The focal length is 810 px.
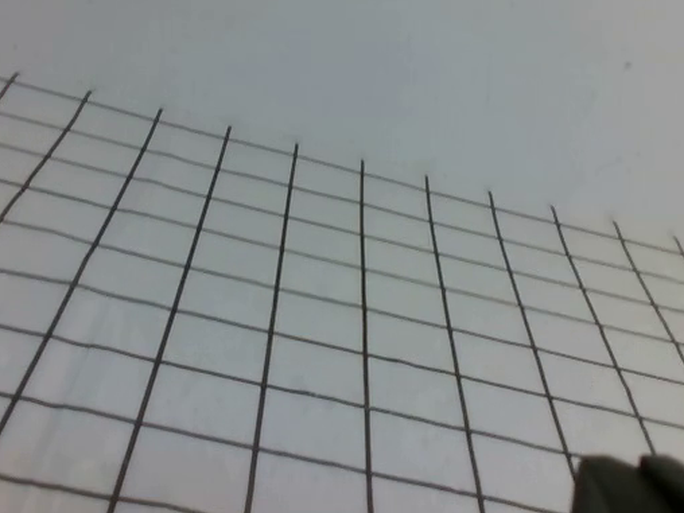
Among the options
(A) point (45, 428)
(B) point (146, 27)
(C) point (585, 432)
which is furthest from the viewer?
(B) point (146, 27)

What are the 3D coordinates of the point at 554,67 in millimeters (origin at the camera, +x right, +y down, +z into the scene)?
(135, -120, 537)

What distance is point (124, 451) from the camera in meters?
0.313

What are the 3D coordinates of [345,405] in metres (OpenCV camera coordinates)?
(0.002, 0.069, 0.371)

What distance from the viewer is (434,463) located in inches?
14.08

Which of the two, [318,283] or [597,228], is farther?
[597,228]

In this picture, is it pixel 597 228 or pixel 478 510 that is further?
pixel 597 228

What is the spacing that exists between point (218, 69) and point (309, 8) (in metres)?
0.071

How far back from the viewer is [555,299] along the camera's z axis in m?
0.497

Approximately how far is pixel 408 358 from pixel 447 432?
4.9cm

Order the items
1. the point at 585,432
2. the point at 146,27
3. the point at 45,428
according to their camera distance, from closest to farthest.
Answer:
the point at 45,428
the point at 585,432
the point at 146,27

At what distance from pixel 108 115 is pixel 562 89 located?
0.294 meters

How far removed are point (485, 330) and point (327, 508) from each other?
0.167 m

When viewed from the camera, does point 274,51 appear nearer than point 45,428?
No

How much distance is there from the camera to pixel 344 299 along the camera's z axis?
1.434 feet

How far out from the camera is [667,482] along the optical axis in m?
0.103

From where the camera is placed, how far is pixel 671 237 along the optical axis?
603mm

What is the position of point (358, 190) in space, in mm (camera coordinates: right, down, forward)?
(11, -43, 535)

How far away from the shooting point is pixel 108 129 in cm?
50.9

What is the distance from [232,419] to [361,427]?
59 mm

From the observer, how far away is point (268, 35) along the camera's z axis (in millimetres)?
523

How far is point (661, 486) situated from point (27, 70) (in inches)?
20.40

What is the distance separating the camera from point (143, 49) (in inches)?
20.79
